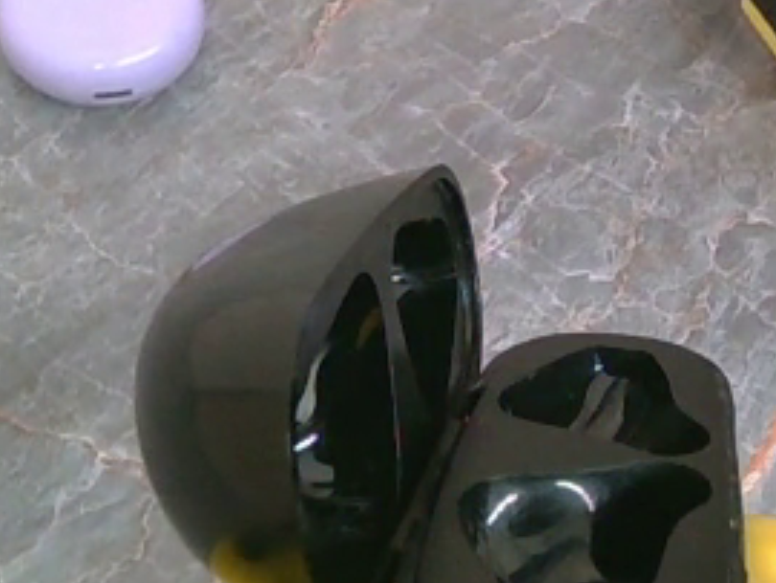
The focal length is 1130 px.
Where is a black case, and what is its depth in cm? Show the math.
Pixel: (544, 506)
Edge pixels: (168, 512), (740, 512)
Size in the image = 740 - 168 = 572 px
Actual size ~ 3.5 cm
Depth = focal length * actual size / size in the image = 1130 * 3.5 / 572 = 6.9 cm
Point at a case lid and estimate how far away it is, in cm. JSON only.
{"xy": [314, 354], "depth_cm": 6.5}
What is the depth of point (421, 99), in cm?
30.5
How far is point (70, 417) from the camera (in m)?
0.243
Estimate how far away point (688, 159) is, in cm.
31.3
